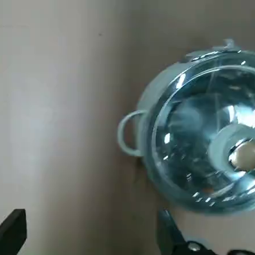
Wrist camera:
Query: To point my fingers straight at the round knob seen at column 246, row 155, up or down in my image?
A. up B. down
Result: A
Query: How far should the end effector advance along its axis to be level with the round knob seen at column 246, row 155?
A. 17.9 centimeters B. 10.4 centimeters
Result: B
Query: Looking at the image, does the round knob seen at column 246, row 155 sit to the right of the end effector?
A. No B. Yes
Result: B
